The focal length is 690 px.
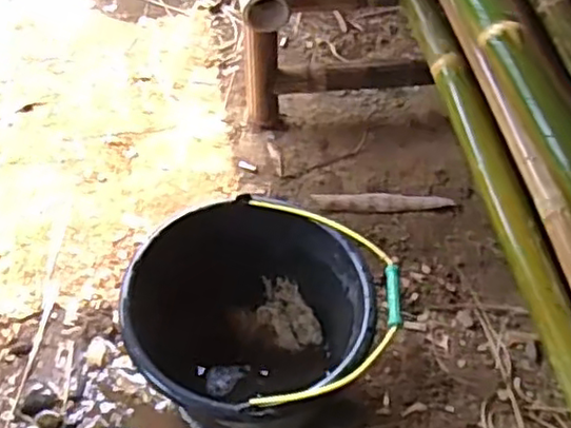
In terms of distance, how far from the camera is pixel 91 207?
111.3 centimetres

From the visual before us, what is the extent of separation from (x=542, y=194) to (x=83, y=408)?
613 mm

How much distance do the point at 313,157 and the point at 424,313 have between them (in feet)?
1.085

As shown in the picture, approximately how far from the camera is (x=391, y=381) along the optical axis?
942mm

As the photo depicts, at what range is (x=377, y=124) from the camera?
1.253m

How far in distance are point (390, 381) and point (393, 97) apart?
22.29 inches

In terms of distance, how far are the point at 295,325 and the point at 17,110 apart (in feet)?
2.344

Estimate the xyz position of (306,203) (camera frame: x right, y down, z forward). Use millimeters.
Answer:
(30, -19, 1129)

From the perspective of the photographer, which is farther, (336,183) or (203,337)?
(336,183)

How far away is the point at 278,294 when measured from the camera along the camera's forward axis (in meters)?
0.959

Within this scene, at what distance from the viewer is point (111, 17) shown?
148.9 centimetres

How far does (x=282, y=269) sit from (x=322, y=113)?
1.381 feet

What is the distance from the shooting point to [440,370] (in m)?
0.959

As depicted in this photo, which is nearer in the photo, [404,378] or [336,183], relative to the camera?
[404,378]

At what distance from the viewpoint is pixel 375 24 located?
1455 millimetres

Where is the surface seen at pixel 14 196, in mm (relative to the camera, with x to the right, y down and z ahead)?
(-457, -29, 1128)

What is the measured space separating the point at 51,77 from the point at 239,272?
688 mm

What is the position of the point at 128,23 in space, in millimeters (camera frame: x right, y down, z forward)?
(-348, -420, 1469)

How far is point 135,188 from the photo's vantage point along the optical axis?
1.146 metres

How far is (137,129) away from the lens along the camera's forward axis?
1.250 m
